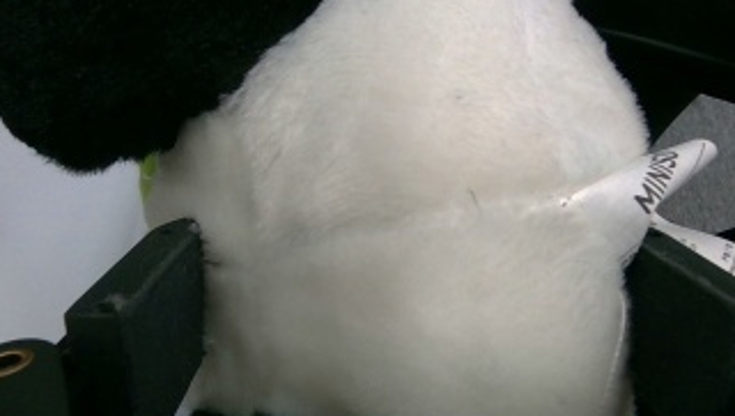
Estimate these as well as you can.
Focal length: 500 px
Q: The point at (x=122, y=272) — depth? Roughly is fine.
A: It's 8 centimeters away.
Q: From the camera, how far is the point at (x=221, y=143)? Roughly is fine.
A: Around 9 centimeters.
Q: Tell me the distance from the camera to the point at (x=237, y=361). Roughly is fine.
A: Around 9 centimeters.
